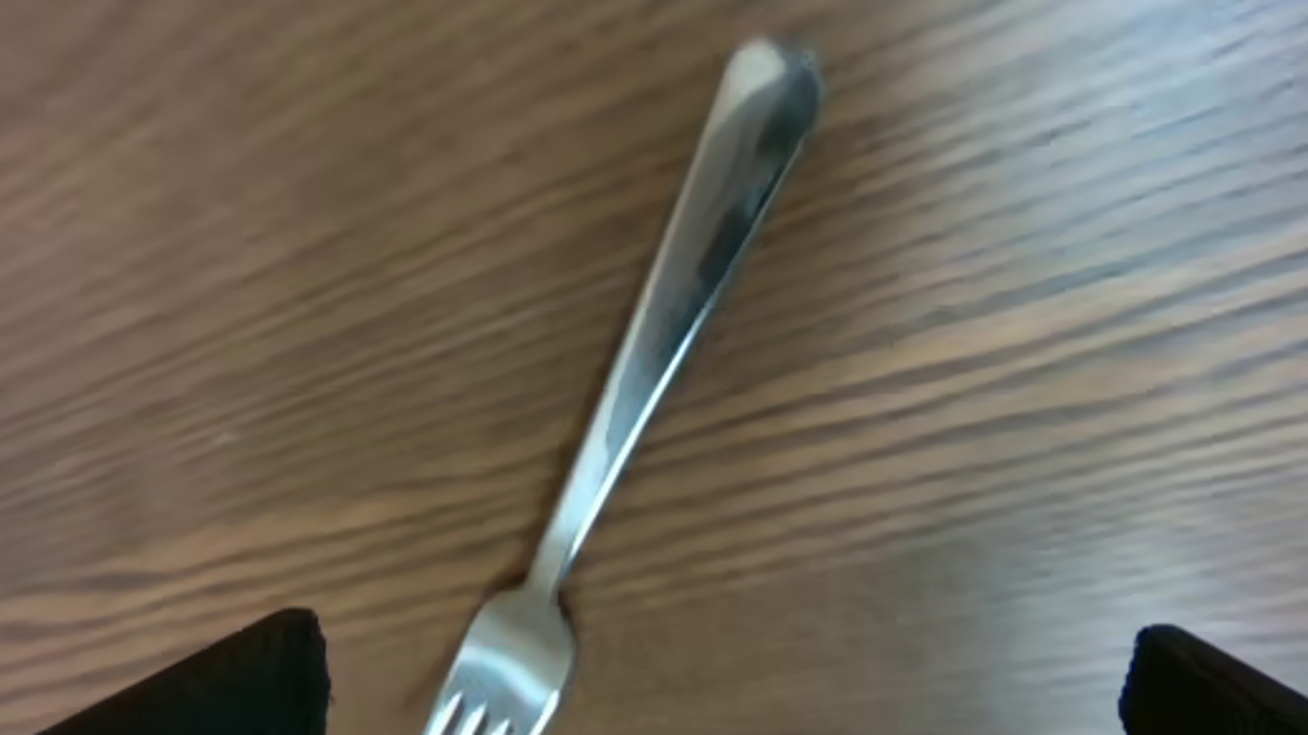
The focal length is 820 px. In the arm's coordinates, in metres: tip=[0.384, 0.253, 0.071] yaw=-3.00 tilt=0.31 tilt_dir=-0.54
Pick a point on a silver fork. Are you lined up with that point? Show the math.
Silver fork: at (516, 652)
Where the gripper would land: (812, 442)
Gap right in the picture ≈ -0.066 m
Gap up in the picture ≈ -0.058 m
Picture right, in the arm's axes = (cos(yaw), sin(yaw)) = (cos(-3.00), sin(-3.00)) = (-0.990, -0.141)
Picture up, in the arm's axes = (-sin(yaw), cos(yaw)) = (0.141, -0.990)
Move = gap right × picture right + gap up × picture up = -0.066 × (-0.990, -0.141) + (-0.058) × (0.141, -0.990) = (0.057, 0.067) m
Goal = tip + move = (0.384, 0.253) + (0.057, 0.067) = (0.441, 0.320) m
Distance to move = √(0.057² + 0.067²) = 0.088 m
Lined up (within 0.02 m)? 0.088 ≥ 0.02, so no
